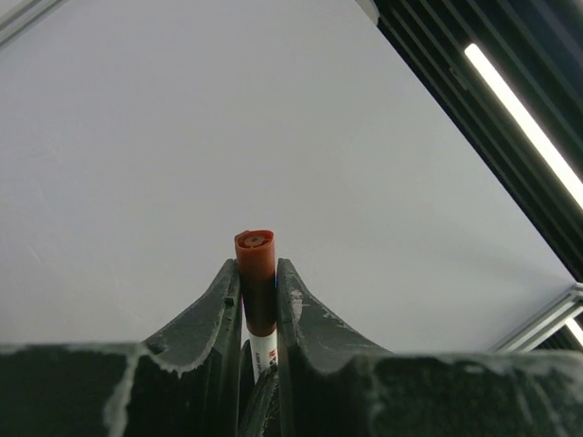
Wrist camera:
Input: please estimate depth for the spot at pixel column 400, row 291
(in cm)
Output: 74.9 cm from the camera.
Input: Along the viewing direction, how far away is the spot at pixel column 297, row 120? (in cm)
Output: Close to 74.5 cm.
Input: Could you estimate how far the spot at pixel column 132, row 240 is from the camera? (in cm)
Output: Depth: 72.4 cm.
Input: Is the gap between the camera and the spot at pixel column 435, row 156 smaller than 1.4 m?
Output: yes
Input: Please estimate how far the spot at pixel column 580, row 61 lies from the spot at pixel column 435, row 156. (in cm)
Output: 151.3 cm
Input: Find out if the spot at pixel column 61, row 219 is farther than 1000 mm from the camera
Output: no
